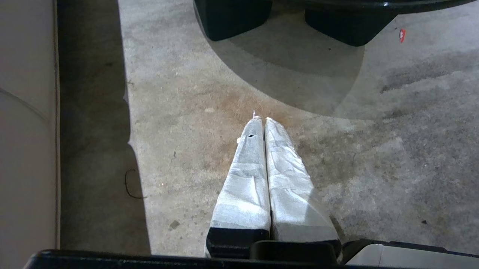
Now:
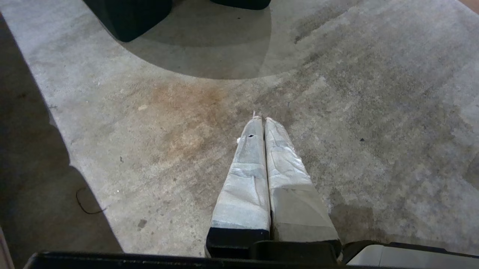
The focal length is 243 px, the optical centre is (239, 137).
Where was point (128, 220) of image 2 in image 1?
[162, 216]
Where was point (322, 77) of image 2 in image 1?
[399, 138]
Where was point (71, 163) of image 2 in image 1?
[129, 142]
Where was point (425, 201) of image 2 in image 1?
out of view
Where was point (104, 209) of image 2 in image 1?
[145, 197]
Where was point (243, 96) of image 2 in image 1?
[310, 131]
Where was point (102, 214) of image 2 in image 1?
[141, 201]
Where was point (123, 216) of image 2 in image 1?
[159, 210]
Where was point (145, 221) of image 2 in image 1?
[178, 223]
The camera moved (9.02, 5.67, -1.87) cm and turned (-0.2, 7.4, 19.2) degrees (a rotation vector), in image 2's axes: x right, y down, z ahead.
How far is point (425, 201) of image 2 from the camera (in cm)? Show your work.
In image 1: out of view, so can't triangulate
Depth ≈ 68.4 cm
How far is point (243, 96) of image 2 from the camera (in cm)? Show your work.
In image 1: (310, 131)
Lens distortion: small
Corrected for the turn = (310, 131) rotated by (0.2, -7.4, -19.2) degrees = (272, 113)
Parallax in x = 272 - 243 = 29 px
Pixels from centre = 272 - 239 = 33 px
Depth = (focal length * move right - pixels from centre * move ahead) / parallax = (243 * 9.02 - 33 * (-1.87)) / 29 = (2191.86 - (-61.71)) / 29 = 2253.57 / 29 = 77.7 cm
